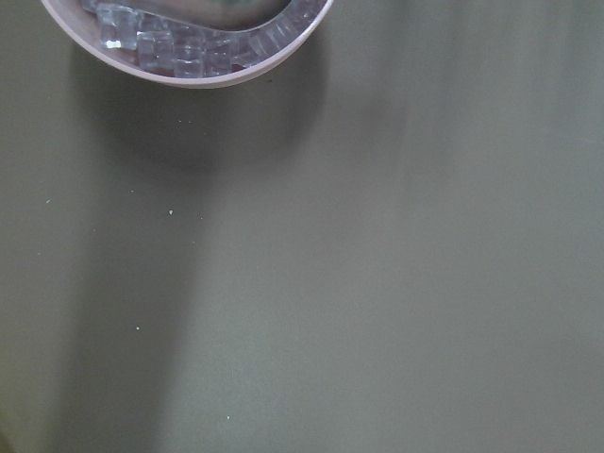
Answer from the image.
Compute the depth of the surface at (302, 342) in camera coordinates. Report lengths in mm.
Approx. 362mm

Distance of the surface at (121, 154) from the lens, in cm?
Approx. 35.1cm

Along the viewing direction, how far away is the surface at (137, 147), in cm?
Approx. 35.2cm

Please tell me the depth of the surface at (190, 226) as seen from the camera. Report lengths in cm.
Approx. 35.6cm

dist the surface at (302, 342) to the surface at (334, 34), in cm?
Approx. 25.4cm

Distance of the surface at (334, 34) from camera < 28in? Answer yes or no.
Yes

